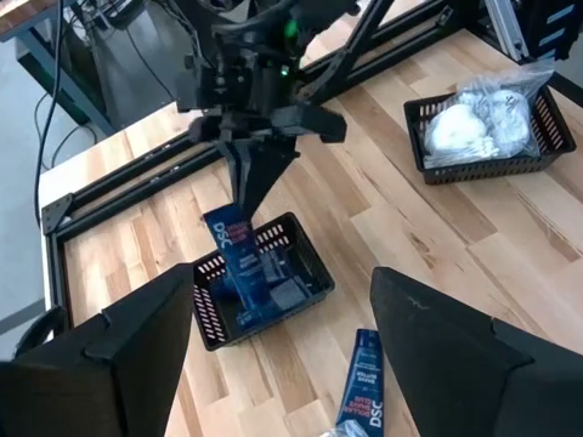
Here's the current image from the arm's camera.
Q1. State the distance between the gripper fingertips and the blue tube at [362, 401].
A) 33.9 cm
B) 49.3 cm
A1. A

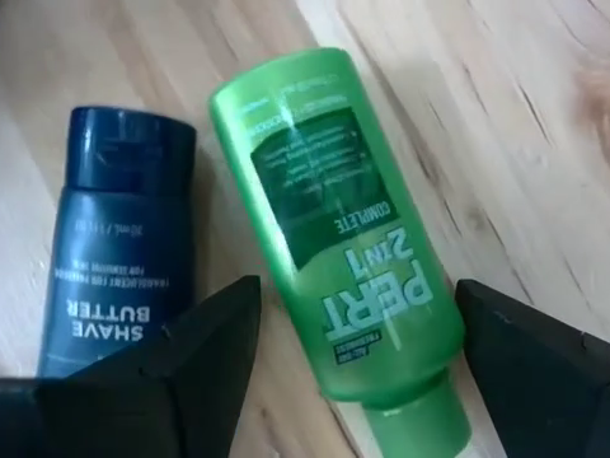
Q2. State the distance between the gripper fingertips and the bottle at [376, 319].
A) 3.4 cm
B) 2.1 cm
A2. B

